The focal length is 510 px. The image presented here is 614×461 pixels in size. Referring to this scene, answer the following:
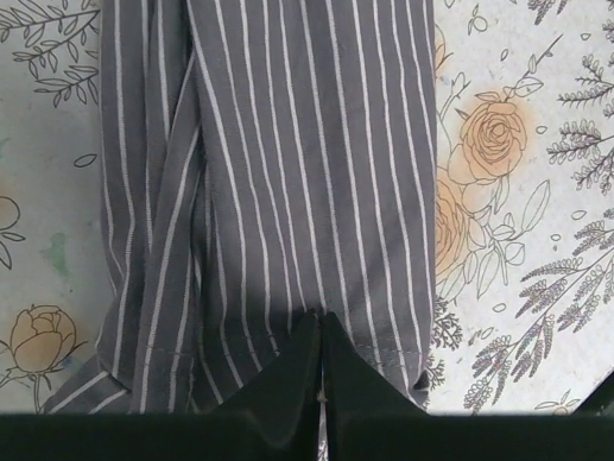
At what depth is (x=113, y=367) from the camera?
0.452 feet

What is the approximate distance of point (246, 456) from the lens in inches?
1.36

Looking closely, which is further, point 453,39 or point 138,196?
point 453,39

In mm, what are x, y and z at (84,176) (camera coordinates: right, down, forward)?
(-59, -14, 139)

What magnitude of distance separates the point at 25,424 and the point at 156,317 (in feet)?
0.342

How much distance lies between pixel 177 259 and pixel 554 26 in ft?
0.493

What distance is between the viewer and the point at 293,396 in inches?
3.33

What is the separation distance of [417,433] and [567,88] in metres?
0.185

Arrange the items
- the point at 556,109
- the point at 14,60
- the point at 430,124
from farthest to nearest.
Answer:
1. the point at 556,109
2. the point at 430,124
3. the point at 14,60

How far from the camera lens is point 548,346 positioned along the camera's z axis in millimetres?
192

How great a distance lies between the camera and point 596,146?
7.43 inches

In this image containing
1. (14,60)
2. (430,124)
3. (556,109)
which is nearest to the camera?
(14,60)

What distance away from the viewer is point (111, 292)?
0.144 meters

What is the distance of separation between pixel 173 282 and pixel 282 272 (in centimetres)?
3.0

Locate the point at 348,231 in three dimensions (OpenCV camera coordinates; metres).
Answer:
(0.012, 0.000, 0.150)

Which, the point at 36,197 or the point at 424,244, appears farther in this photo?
the point at 424,244

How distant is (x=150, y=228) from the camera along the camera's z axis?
0.454 ft

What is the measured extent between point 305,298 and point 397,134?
0.055m

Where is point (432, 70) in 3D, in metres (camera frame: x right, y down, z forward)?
(0.039, -0.049, 0.157)

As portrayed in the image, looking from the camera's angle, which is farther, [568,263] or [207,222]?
[568,263]

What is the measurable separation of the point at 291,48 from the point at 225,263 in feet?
0.204

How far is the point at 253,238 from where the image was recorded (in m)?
0.143

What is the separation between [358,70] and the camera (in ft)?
0.479
